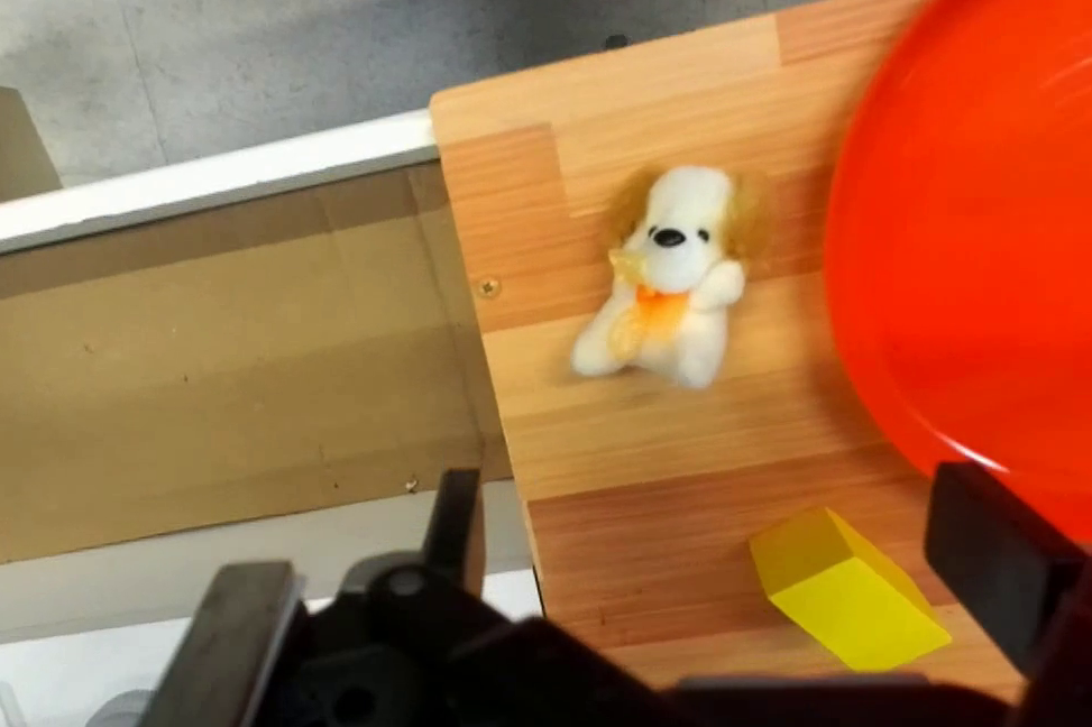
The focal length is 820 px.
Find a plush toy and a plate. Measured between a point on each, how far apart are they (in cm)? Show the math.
Plush toy: pixel (669, 279), depth ≈ 22.5 cm
Plate: pixel (1074, 258), depth ≈ 24.0 cm
Difference in the image plane ≈ 12.0 cm
Depth difference = 24.0 - 22.5 = 1.5 cm
Total distance = √(difference in the image plane² + depth difference²) = √(12.0² + 1.5²) = 12.1 cm
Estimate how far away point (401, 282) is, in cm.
36.1
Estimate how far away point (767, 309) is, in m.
0.26
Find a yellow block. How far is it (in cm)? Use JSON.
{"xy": [850, 589], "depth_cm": 21.4}
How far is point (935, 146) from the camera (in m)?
0.24
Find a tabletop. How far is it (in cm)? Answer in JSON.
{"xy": [638, 436], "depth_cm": 27.5}
